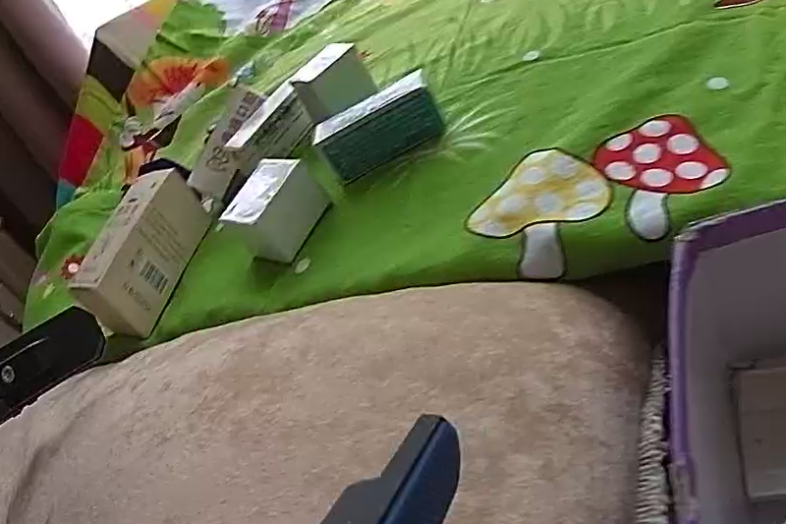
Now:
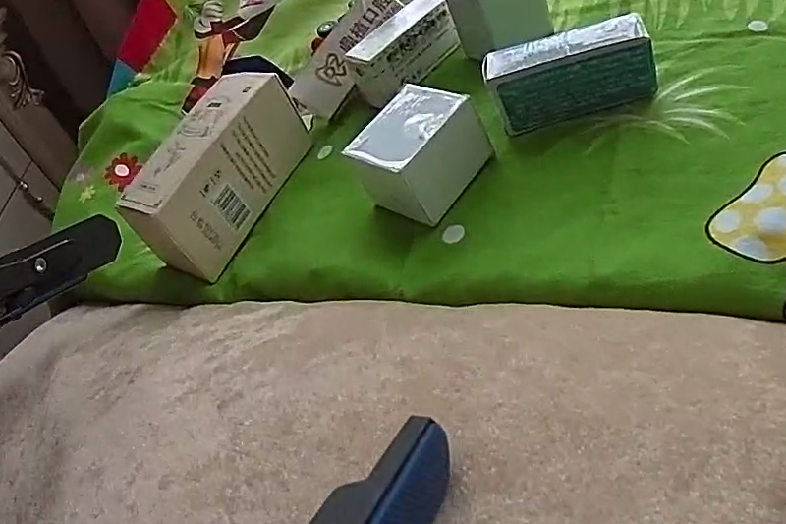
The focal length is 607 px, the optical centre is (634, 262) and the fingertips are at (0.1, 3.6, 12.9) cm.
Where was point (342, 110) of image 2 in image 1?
[232, 191]
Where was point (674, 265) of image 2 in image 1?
[437, 253]
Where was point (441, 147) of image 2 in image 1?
[286, 203]
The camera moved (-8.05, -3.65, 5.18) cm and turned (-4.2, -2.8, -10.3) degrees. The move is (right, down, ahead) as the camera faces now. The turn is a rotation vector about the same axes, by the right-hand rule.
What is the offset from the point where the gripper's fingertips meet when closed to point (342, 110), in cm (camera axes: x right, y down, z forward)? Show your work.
Match in image 1: (232, 191)
Lens distortion: too large to triangulate
Estimated depth ~ 30.1 cm
Right of the camera ~ -16.2 cm
Down from the camera ~ -8.4 cm
Offset = (right, down, depth) - fingertips = (-16.2, -8.4, 30.1) - (0.1, 3.6, 12.9) = (-16.3, -12.0, 17.2) cm
Would the fingertips close on that exact spot? no
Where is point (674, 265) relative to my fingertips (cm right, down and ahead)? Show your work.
Match in image 1: (437, 253)
Lens distortion: small
Corrected for the turn = (437, 253) rotated by (4.2, 2.8, 10.3) degrees = (477, 177)
Disparity in x = 477 - 674 = -197 px
Pixels from centre = 477 - 634 = -157 px
Depth = (focal length * move right - pixels from centre * move ahead) / disparity = (607 * (-8.05) - (-157) * 5.18) / (-197) = (-4886.35 - (-813.26)) / (-197) = -4073.09 / (-197) = 20.7 cm
Right of the camera = (x - centre x) * depth / focal length = (674 - 634) * 20.7 / 607 = 1.4 cm
Down from the camera = (y - centre y) * depth / focal length = (265 - 262) * 20.7 / 607 = 0.1 cm
Offset = (right, down, depth) - fingertips = (1.4, 0.1, 20.7) - (0.1, 3.6, 12.9) = (1.3, -3.5, 7.8) cm
Would the fingertips close on that exact spot? no
